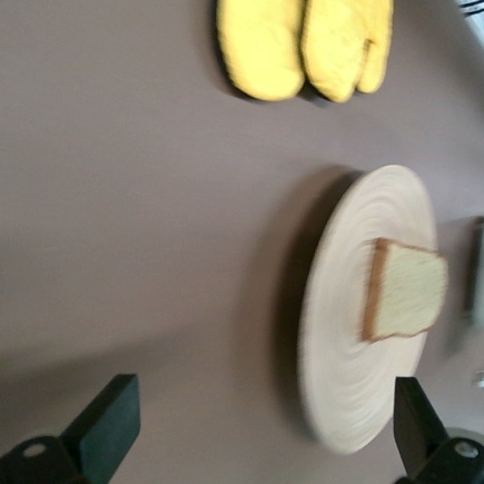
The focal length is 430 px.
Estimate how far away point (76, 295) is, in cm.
21.9
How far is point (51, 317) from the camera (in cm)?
21.0
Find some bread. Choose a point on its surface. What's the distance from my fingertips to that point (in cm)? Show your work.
Where the fingertips would meet: pixel (269, 384), depth ≈ 16.4 cm
Bread: pixel (410, 275), depth ≈ 51.5 cm
Forward = object depth - fingertip depth = 51.5 - 16.4 = 35.1 cm
Right of the fingertips ≈ 14.6 cm
Down from the fingertips ≈ 0.2 cm
Distance = √(forward² + right² + down²) = √(35.1² + 14.6² + 0.2²) = 38.0 cm
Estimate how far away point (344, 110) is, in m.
0.42
